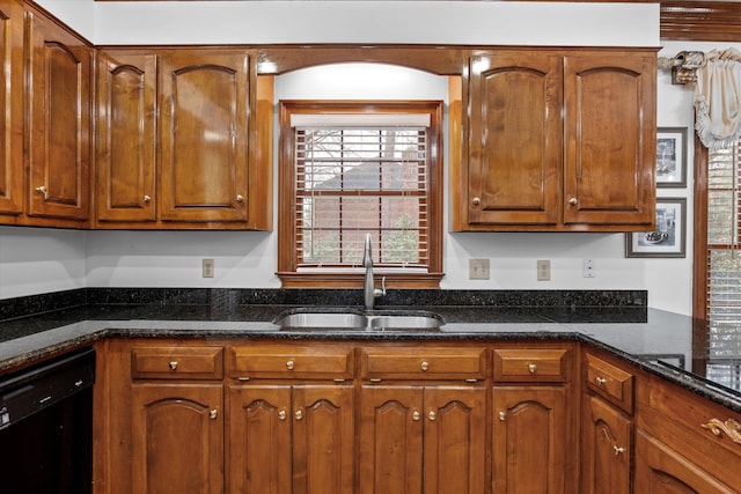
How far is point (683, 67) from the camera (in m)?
2.473
